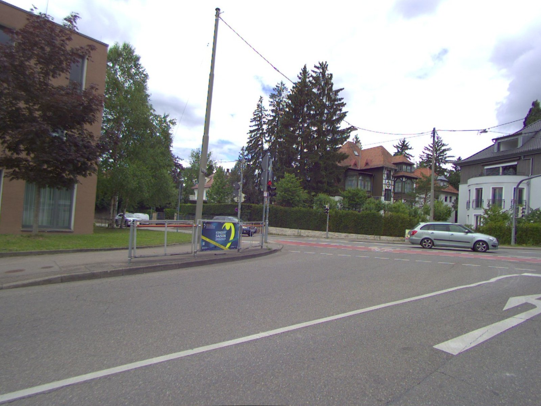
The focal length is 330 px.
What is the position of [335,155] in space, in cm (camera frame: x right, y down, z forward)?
(934, -662, 4869)

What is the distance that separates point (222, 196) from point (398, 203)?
104 ft

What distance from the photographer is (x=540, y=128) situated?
4071 cm

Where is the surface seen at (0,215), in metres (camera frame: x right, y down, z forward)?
(-12.26, 0.52, 14.45)

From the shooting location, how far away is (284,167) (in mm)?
46117

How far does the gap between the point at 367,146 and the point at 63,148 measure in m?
61.4

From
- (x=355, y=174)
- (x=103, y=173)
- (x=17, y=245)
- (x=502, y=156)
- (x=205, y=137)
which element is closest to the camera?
(x=17, y=245)

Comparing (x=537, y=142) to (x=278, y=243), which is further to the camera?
(x=537, y=142)

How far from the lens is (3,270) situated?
7337mm

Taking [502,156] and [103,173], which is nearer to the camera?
[103,173]

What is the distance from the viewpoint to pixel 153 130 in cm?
2152

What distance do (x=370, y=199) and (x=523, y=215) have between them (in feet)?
54.7

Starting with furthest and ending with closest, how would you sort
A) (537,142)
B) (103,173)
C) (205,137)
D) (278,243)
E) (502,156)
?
1. (502,156)
2. (537,142)
3. (103,173)
4. (278,243)
5. (205,137)

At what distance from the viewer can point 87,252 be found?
995 cm

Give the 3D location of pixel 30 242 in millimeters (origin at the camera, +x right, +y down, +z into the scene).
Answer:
(-7694, 1222, 10224)

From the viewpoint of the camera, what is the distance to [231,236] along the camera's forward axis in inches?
445

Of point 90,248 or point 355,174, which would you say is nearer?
point 90,248

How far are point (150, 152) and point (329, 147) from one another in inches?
1387

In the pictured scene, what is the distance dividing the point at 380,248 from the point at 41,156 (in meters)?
14.1

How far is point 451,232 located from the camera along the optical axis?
18.4m

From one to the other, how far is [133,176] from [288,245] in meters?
10.4

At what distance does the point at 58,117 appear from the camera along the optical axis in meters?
11.1

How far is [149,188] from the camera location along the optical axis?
21.3 m
